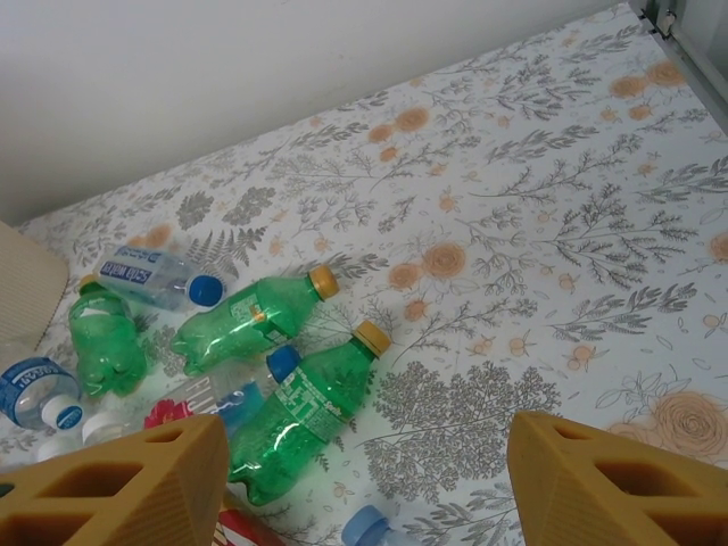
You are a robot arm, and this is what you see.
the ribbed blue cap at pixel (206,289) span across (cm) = 3.3
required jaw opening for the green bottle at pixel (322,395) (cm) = 5.6
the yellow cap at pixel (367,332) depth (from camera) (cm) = 35.9
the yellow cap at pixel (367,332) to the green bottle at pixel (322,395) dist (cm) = 6.1
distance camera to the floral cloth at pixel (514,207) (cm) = 42.1
